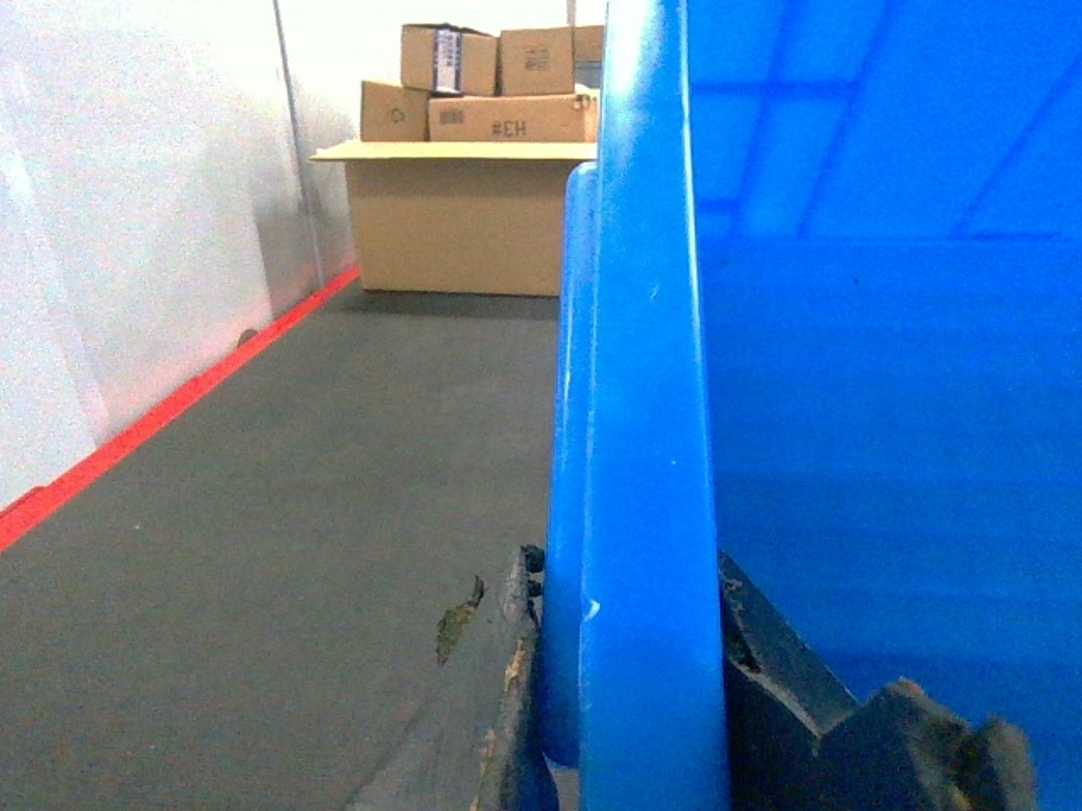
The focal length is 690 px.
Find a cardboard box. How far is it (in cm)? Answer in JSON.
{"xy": [393, 110], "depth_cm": 110.9}
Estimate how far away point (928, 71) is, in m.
0.217
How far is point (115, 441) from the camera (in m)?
0.742
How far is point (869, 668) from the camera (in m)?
0.228
